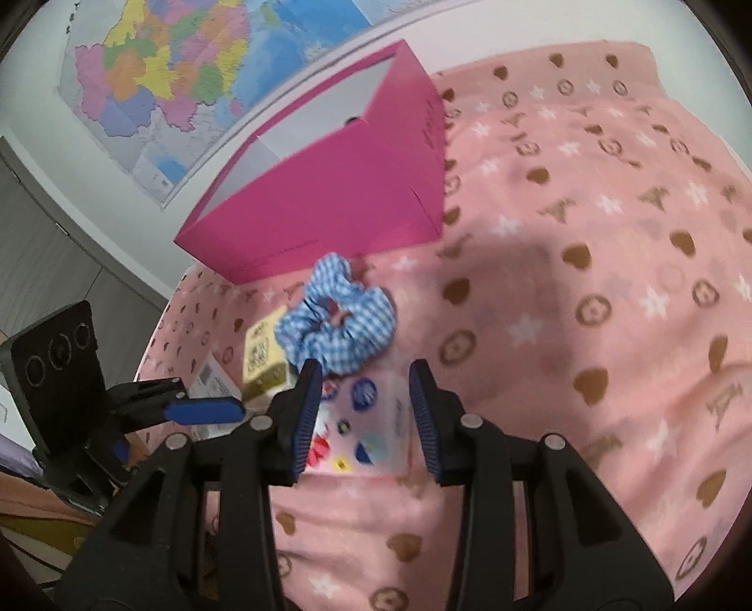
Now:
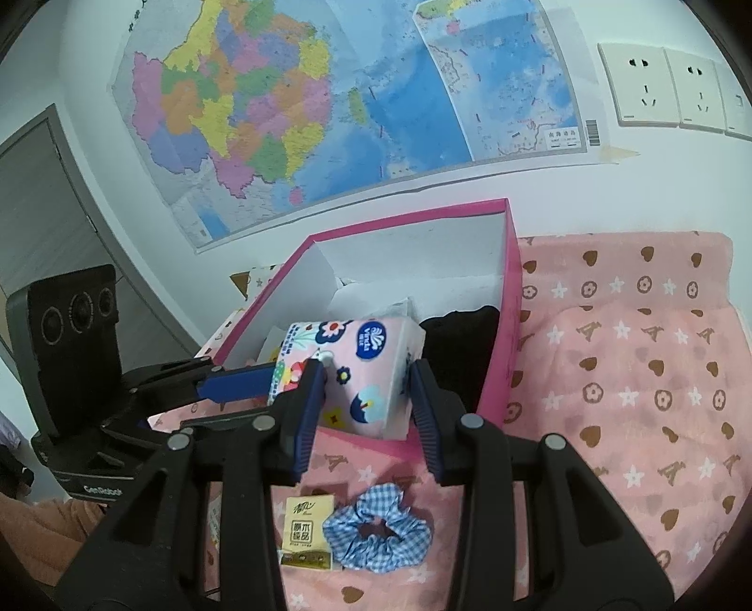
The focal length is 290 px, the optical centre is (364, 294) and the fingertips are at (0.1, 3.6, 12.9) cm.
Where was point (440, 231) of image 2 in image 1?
[356, 84]
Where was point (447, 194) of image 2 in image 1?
[358, 58]
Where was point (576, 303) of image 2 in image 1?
[502, 114]
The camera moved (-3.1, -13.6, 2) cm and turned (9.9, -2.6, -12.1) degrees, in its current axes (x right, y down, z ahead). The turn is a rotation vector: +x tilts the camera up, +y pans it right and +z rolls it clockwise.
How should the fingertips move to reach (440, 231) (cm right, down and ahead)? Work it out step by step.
In image 1: (356, 84)
Lens distortion: too large to triangulate
Depth by eye: about 32.7 cm
Right of the camera: about 8.9 cm
Down from the camera: about -7.5 cm
From the fingertips = (right, down, depth) - fingertips = (8.9, -7.5, 32.7) - (0.1, 3.6, 12.9) = (8.8, -11.1, 19.8) cm
If I closed now, would that point be between the fingertips? no
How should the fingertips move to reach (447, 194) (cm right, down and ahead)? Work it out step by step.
In image 1: (358, 58)
Lens distortion: too large to triangulate
Depth by eye: about 32.4 cm
Right of the camera: about 10.0 cm
Down from the camera: about -12.0 cm
From the fingertips = (right, down, depth) - fingertips = (10.0, -12.0, 32.4) - (0.1, 3.6, 12.9) = (9.9, -15.6, 19.5) cm
If I closed now, would that point be between the fingertips? no
